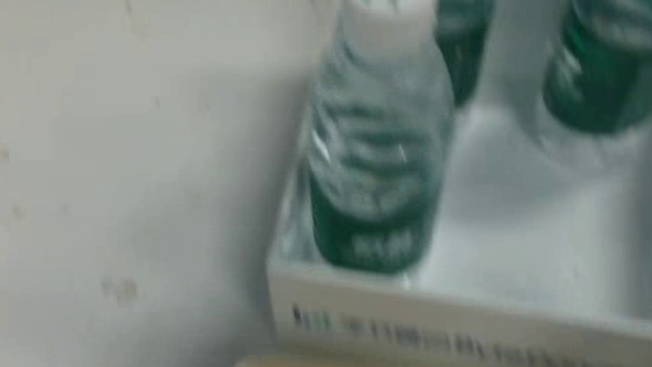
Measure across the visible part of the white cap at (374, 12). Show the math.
Physical size ≈ 3.1 cm
Edges: (341, 12), (435, 12)
Apparent size = 435 − 341 = 94 px
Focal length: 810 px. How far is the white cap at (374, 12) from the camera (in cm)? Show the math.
Distance from the camera = focal length × physical size / apparent size = 810 × 3.1 / 94 = 26.7 cm
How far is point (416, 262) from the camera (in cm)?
39.2
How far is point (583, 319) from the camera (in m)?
0.334
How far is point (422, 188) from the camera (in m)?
0.338
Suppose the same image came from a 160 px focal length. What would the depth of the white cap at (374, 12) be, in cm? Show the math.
Distance from the camera = focal length × physical size / apparent size = 160 × 3.1 / 94 = 5.3 cm
